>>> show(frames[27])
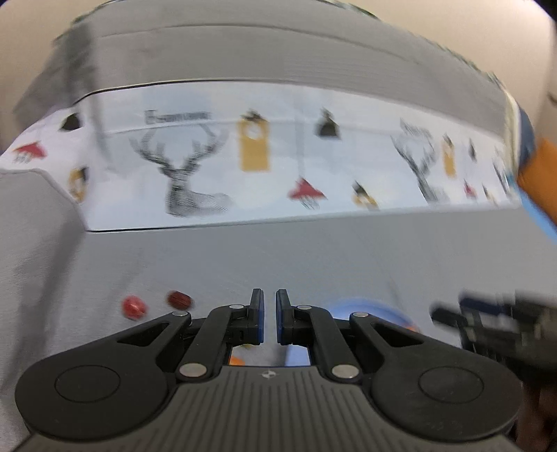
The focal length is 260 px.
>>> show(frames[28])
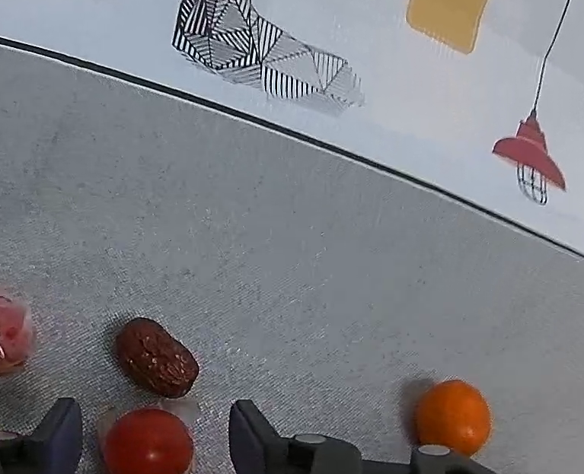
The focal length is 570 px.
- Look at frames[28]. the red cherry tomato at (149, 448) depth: 0.17 m
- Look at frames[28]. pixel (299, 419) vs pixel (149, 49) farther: pixel (149, 49)
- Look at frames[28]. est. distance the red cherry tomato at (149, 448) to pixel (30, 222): 0.11 m
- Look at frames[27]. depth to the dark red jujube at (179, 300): 0.31 m
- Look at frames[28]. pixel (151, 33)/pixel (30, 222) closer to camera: pixel (30, 222)
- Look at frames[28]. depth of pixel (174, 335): 0.22 m
